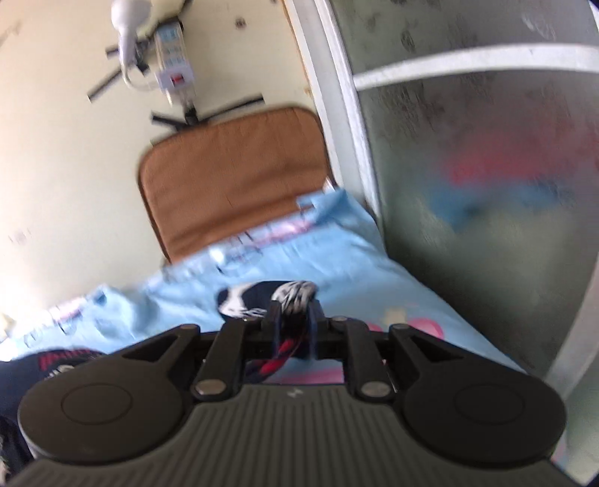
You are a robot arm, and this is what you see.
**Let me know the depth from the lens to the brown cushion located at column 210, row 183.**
475 millimeters or so.

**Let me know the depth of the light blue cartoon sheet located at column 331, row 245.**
394 millimeters or so.

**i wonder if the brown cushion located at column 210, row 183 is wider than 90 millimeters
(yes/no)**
yes

